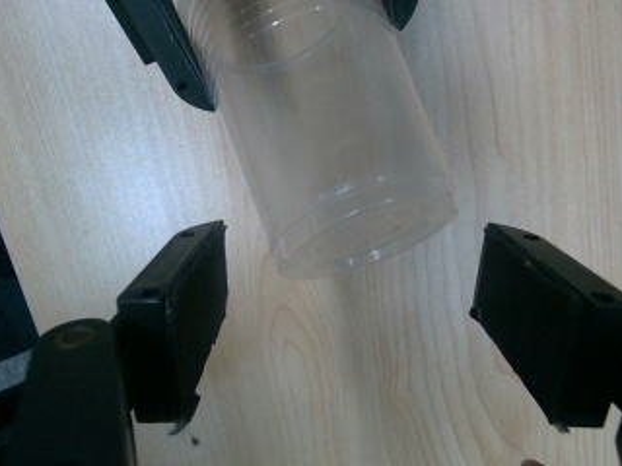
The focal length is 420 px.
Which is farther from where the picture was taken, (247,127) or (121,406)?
(247,127)

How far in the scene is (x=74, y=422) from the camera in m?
0.050

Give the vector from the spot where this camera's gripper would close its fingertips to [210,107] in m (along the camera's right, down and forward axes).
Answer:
(-0.039, -0.044, 0.014)

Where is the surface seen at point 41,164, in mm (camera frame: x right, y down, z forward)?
(-129, -33, 200)

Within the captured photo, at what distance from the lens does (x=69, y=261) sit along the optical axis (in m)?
0.212

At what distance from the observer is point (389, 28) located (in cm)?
11.7

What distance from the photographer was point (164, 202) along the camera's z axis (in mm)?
210

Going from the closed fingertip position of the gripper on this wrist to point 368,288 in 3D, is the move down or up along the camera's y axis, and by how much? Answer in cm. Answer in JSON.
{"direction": "down", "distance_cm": 2.4}

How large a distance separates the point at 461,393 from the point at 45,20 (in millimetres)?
290

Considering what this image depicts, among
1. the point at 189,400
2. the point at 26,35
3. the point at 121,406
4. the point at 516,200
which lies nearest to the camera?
the point at 121,406

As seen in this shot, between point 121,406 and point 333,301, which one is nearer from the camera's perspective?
point 121,406

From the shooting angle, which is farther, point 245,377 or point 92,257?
point 245,377

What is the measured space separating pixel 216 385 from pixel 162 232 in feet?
0.299

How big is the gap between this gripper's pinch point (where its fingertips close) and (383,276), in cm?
12.2

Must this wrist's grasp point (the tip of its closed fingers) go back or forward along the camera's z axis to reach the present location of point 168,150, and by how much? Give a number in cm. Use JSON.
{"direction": "forward", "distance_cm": 9.2}

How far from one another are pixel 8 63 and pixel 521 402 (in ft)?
1.078

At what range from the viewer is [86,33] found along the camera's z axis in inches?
7.47

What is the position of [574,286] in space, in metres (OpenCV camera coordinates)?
(0.044, 0.009, 0.070)

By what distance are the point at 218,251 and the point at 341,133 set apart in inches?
1.60

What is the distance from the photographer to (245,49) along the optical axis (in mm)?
111

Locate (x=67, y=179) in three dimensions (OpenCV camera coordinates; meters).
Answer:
(-0.118, -0.026, 0.203)

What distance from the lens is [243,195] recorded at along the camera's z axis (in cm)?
21.3

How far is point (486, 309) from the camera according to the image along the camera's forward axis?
9.8 cm

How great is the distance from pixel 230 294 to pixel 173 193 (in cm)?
6.0

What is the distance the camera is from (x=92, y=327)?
6.8 centimetres

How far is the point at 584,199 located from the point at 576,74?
66mm

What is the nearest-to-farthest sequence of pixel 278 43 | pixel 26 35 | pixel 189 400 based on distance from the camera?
pixel 189 400 < pixel 278 43 < pixel 26 35
